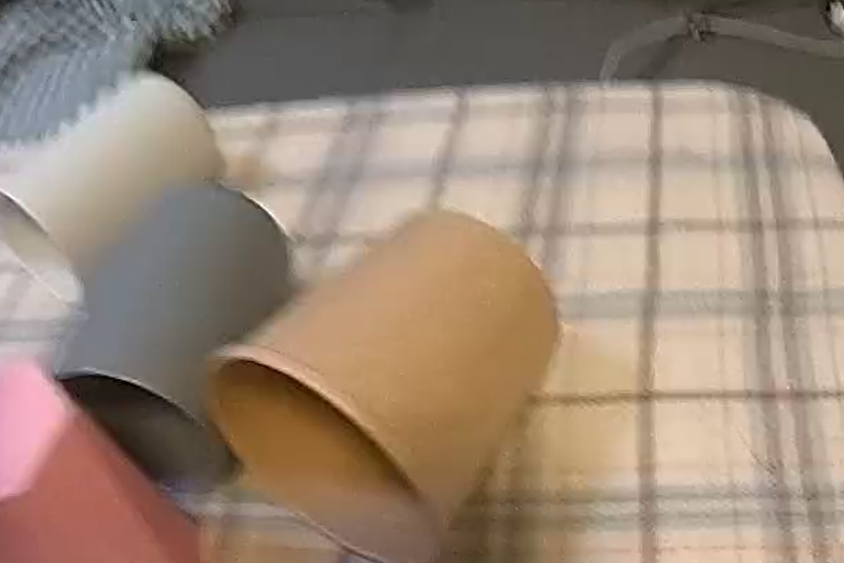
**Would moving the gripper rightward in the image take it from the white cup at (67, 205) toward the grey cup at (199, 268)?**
yes

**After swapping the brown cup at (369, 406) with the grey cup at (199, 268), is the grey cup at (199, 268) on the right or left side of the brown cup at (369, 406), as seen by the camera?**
right

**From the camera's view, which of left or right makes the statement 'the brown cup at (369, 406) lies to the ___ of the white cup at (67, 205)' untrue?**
left

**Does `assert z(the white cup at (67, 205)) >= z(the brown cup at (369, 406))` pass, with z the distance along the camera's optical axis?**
yes

